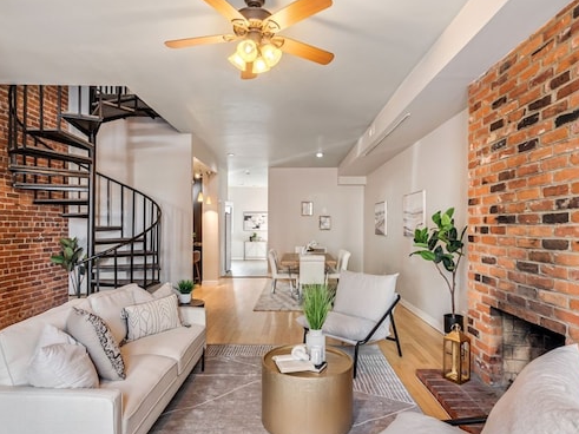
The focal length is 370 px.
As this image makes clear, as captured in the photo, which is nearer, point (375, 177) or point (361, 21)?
point (361, 21)

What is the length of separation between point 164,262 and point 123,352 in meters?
3.19

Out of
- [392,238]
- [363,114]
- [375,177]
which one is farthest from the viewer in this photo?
[375,177]

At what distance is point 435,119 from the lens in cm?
420

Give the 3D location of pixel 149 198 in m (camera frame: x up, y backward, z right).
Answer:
(0.26, -5.50, -2.06)

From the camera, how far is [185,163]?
5782 mm

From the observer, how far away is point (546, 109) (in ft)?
7.22

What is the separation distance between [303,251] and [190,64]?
5318mm

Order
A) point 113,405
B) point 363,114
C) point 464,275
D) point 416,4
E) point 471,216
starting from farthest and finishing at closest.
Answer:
point 363,114 > point 464,275 > point 471,216 > point 416,4 > point 113,405

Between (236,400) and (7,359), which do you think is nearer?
(7,359)

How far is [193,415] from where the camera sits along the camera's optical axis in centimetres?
253

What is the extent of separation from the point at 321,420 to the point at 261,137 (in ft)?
15.2

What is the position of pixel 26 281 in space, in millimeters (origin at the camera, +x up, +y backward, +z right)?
(-831, -4786, -3383)

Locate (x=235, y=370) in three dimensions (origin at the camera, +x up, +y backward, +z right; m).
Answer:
(-1.39, -3.32, -0.49)

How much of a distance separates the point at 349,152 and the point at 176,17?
494 centimetres

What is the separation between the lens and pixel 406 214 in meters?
5.73

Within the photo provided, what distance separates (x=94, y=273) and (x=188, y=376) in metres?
3.20

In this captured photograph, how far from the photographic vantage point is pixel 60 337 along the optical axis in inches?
77.8

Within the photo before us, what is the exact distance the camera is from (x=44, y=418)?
1.68 m

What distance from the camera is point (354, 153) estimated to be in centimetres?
667

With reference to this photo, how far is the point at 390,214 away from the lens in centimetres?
669

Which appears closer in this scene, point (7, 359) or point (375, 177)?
point (7, 359)

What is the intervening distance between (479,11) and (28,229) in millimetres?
5375
